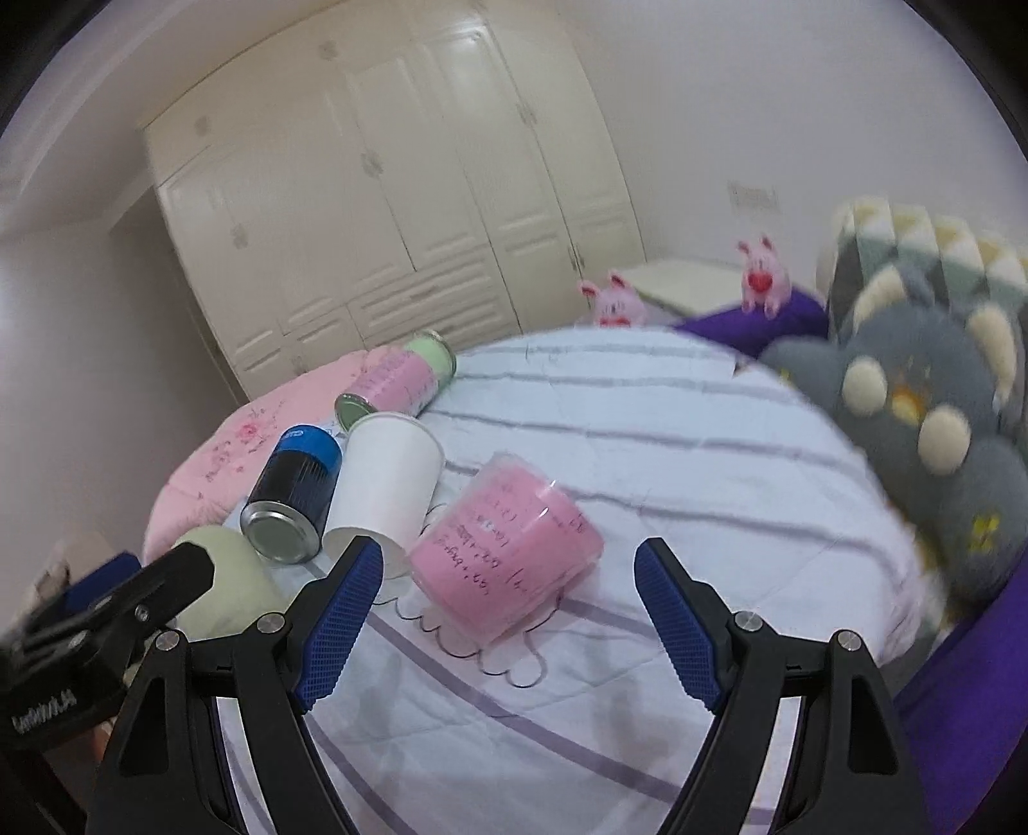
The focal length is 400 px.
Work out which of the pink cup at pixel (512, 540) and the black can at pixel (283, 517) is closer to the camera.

pink cup

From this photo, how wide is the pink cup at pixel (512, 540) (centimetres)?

6.5

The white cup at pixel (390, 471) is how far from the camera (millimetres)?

222

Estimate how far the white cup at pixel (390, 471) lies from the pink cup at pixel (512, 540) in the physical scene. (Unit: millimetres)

102

